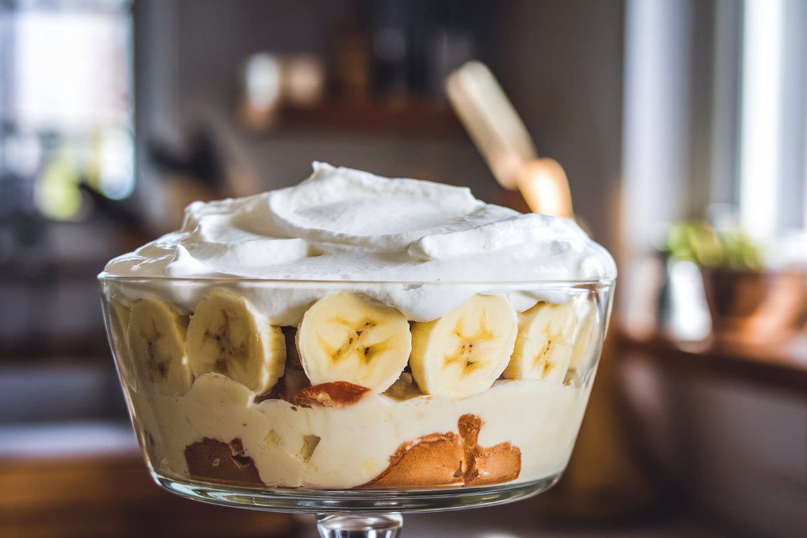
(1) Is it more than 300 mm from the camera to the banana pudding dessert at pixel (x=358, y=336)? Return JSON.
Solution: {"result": true}
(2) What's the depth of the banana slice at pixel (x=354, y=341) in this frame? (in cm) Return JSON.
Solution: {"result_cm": 45.0}
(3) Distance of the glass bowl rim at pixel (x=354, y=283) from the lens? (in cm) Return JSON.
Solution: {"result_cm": 44.2}
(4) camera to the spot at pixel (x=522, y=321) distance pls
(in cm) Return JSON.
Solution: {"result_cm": 46.8}
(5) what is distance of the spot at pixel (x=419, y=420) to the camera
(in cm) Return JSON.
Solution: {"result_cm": 46.6}
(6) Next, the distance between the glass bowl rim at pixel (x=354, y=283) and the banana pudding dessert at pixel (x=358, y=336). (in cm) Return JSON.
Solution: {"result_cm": 2.1}
